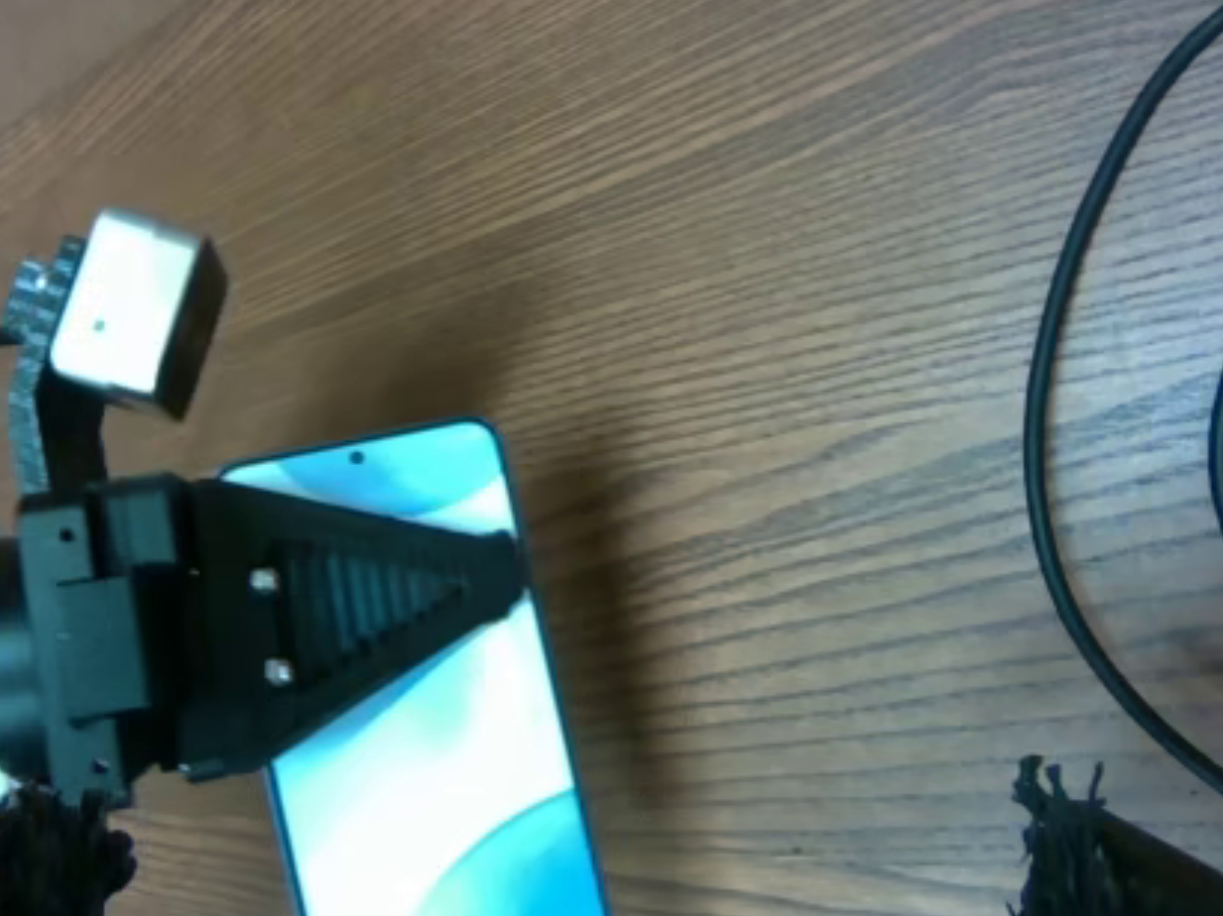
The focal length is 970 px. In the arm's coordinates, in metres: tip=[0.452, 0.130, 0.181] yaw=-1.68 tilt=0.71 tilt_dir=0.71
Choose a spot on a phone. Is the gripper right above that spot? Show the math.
Phone: pixel (432, 816)
Where the gripper would land: (959, 648)
Offset right in the picture ≈ -0.110 m
Offset up in the picture ≈ -0.041 m
Picture right, in the arm's axes = (cos(yaw), sin(yaw)) = (cos(-1.68), sin(-1.68)) = (-0.109, -0.994)
Picture up, in the arm's axes = (-sin(yaw), cos(yaw)) = (0.994, -0.109)
Move = offset right · picture right + offset up · picture up = -0.110 · (-0.109, -0.994) + (-0.041) · (0.994, -0.109) = (-0.029, 0.114) m
New position = tip + move = (0.452, 0.130) + (-0.029, 0.114) = (0.423, 0.244) m
Length of the move = √((-0.029)² + 0.114²) = 0.118 m
Lined up (within 0.02 m)? 0.118 ≥ 0.02, so no
